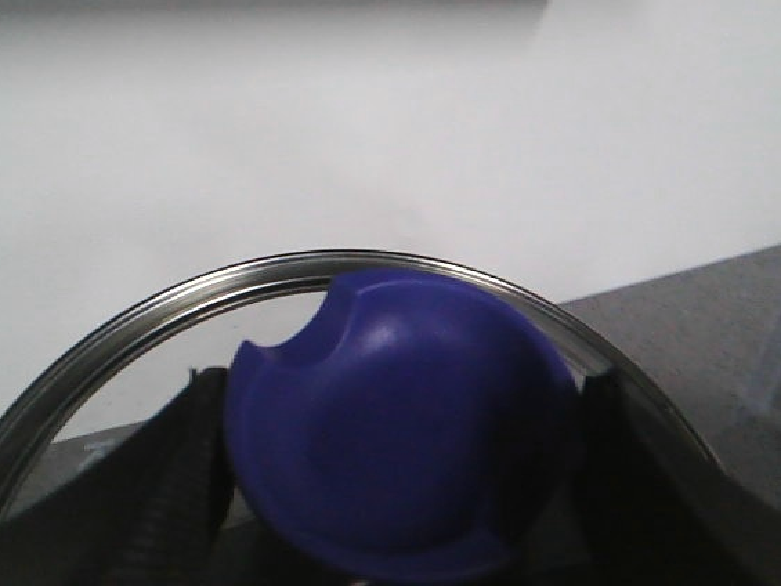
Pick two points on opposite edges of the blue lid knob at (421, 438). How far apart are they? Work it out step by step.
Real size ≈ 5.1 cm
Endpoints: (283, 343), (533, 515)
Size in the image = √((533 - 283)² + (515 - 343)²) = 303 px
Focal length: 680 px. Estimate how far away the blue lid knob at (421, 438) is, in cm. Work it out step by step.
Depth = focal length × real size / size in the image = 680 × 5.1 / 303 = 11.4 cm
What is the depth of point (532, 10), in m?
0.44
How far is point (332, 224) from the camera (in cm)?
44.6
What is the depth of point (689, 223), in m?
0.63
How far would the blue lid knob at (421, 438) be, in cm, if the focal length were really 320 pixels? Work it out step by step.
Depth = focal length × real size / size in the image = 320 × 5.1 / 303 = 5.4 cm
